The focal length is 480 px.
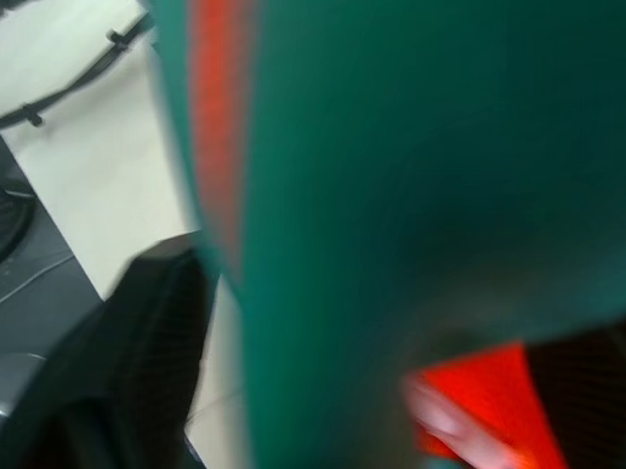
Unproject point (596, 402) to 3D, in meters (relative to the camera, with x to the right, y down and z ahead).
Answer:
(0.040, 0.024, 0.066)

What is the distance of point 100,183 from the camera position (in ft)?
1.05

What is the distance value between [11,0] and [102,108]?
0.294 feet

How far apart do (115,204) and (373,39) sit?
281mm

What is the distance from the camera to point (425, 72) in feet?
0.20

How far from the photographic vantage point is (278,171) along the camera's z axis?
0.216 feet

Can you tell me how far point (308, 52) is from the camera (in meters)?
0.06

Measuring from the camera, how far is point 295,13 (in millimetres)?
64

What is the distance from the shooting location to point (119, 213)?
0.995ft

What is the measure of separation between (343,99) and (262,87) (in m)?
0.01

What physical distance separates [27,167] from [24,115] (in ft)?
0.14

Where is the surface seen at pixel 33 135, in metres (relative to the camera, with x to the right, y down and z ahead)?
(-0.211, -0.075, 0.362)

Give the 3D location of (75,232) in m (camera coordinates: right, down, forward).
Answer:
(-0.151, -0.002, 0.308)

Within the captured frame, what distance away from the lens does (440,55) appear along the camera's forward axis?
5.9cm

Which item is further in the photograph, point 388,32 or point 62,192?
point 62,192

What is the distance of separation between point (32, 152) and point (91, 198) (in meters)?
0.08

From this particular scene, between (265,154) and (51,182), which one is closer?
(265,154)

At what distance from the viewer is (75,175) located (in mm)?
331

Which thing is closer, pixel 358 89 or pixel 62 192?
pixel 358 89

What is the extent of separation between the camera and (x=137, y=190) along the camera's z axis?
0.31m

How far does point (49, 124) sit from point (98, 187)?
0.289ft
